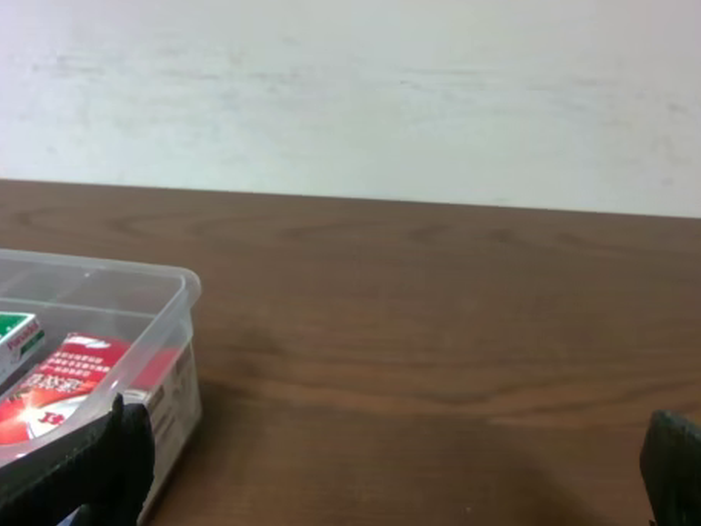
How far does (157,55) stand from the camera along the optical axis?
573 mm

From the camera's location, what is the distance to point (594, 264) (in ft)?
1.554

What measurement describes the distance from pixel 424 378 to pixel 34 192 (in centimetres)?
54.7

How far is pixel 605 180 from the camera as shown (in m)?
0.559

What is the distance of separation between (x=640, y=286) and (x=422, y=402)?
0.844ft

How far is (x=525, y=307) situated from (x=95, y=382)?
1.038 feet

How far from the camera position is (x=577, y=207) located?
1.904 ft

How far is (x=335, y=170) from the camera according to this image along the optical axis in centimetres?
60.7

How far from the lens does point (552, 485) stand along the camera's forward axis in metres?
0.267

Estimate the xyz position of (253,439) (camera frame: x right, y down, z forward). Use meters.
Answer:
(-0.057, 0.106, 0.304)

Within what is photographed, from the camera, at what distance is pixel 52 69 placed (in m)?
0.600

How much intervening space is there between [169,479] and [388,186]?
0.414m

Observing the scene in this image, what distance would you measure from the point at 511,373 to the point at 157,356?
9.05 inches

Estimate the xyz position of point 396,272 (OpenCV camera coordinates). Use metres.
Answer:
(0.044, 0.009, 0.467)

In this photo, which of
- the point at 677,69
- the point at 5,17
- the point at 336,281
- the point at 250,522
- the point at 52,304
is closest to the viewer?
the point at 250,522

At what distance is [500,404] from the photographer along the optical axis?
1.051ft

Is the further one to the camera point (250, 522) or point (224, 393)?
point (224, 393)

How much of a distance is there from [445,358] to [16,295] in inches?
10.95

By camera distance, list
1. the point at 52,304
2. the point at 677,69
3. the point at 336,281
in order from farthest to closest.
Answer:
the point at 677,69 > the point at 336,281 > the point at 52,304

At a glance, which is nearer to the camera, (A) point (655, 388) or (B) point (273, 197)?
(A) point (655, 388)

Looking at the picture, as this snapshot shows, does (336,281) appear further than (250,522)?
Yes

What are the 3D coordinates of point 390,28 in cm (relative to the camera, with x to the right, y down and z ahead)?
(4.3, -24.6, 52.0)

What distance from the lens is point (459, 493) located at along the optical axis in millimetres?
266
